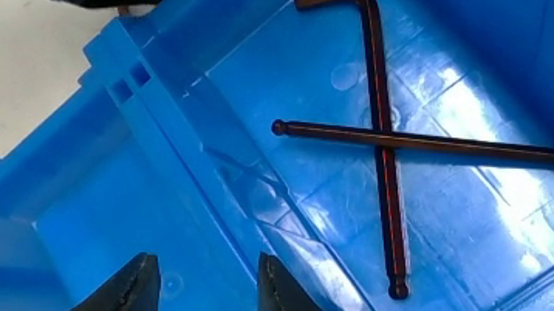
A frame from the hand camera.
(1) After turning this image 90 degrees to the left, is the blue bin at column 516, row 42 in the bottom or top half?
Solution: top
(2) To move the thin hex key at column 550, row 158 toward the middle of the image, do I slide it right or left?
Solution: left
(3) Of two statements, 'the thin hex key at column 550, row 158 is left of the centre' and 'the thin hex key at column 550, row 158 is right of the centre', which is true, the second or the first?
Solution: the second
